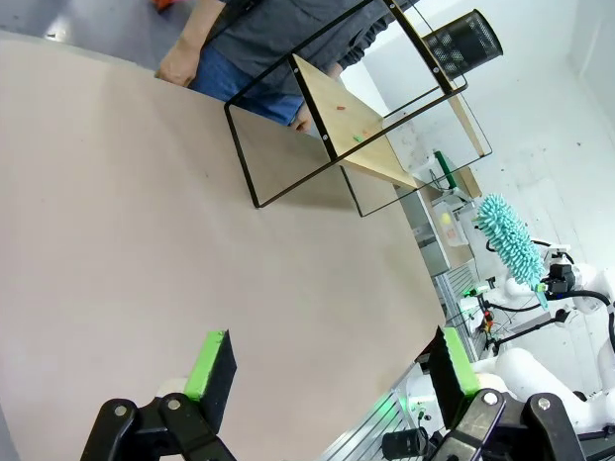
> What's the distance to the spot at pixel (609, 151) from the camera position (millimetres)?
1999mm
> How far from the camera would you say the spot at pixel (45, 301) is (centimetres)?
26.1cm
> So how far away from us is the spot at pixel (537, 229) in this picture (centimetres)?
228.0cm
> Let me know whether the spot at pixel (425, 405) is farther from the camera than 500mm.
Yes
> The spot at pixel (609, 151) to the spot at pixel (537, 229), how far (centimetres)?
90.6cm
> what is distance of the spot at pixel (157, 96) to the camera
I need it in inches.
20.3in
